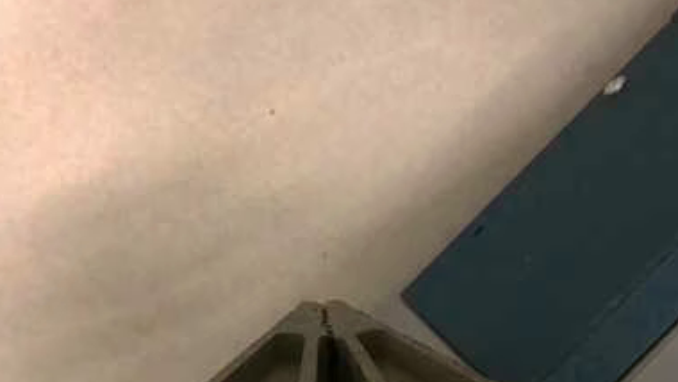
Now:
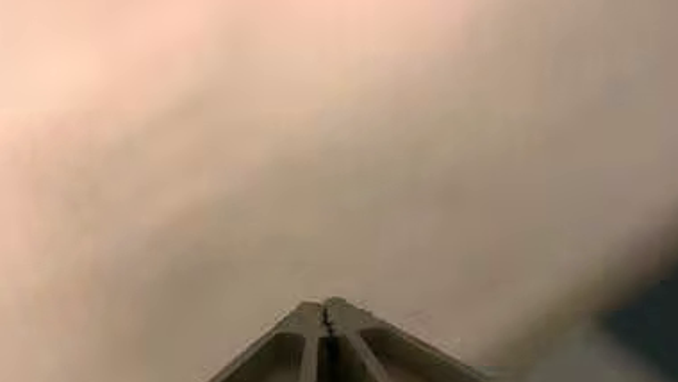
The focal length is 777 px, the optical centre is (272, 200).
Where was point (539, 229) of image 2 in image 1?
hidden
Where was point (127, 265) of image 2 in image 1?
[241, 324]
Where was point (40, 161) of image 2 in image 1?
[179, 212]
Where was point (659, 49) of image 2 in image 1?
out of view
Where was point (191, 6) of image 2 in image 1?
[347, 91]
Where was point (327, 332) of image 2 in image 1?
on the gripper
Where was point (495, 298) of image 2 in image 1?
out of view
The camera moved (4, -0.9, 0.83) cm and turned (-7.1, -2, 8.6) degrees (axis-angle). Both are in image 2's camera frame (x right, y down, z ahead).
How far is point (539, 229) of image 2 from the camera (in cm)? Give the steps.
Same point in image 1: hidden, so can't triangulate
Depth ≈ 21.2 cm
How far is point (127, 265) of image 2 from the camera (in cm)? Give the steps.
Same point in image 1: (241, 324)
Lens distortion: small
Corrected for the turn = (241, 324) rotated by (7.1, 2, -8.6) degrees = (280, 228)
Disparity in x = 280 - 127 = 153 px
Pixels from centre = 280 - 272 = 8 px
Depth = (focal length · move right - pixels from centre · move ahead) / disparity = (777 · 4 - 8 · 0.83) / 153 = (3108 - 6.64) / 153 = 3101.36 / 153 = 20.3 cm
